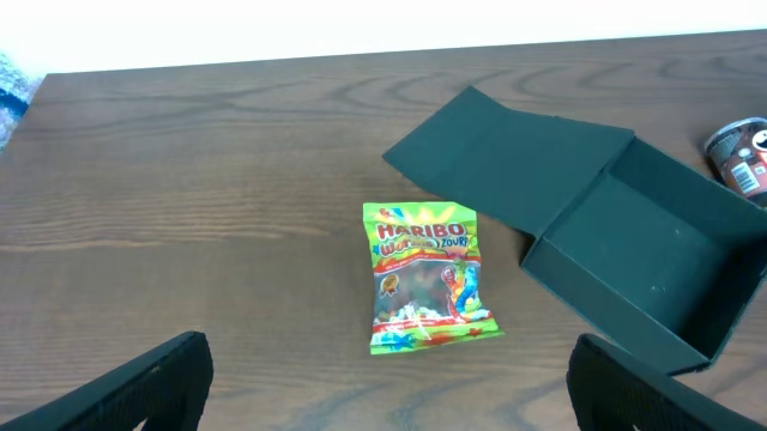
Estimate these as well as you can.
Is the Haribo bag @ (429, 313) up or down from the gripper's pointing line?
down
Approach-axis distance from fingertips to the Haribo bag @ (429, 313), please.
25.6 centimeters
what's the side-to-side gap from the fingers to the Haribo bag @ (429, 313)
right 4.6 centimeters
